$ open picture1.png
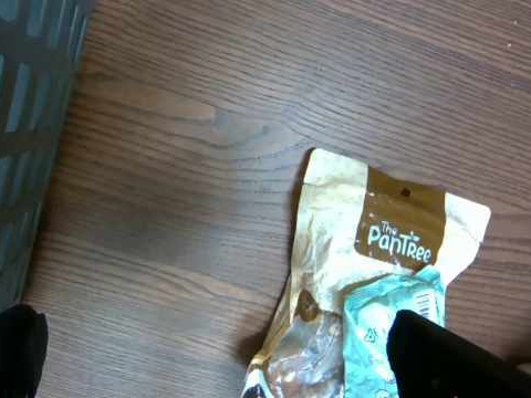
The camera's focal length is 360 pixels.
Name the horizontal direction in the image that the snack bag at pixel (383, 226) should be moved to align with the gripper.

Left

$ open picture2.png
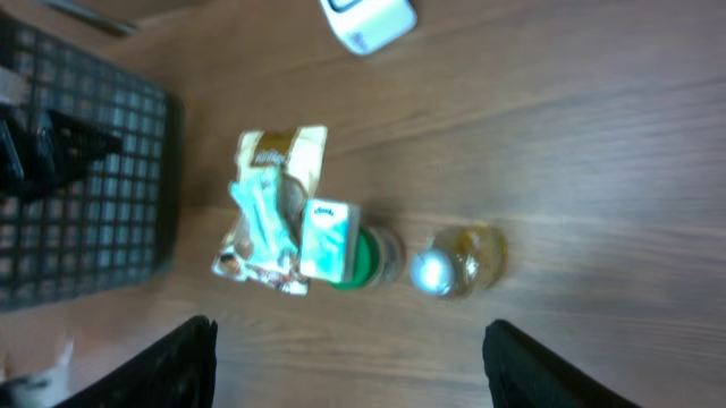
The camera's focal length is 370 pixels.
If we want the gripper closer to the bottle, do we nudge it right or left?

Right

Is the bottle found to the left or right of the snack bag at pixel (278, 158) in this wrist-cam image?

Right

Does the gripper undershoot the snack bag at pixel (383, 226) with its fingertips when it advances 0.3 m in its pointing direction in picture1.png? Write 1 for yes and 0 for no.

0

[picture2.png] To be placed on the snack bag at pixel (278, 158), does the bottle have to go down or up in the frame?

Up

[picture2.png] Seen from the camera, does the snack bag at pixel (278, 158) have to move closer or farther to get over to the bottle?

Closer

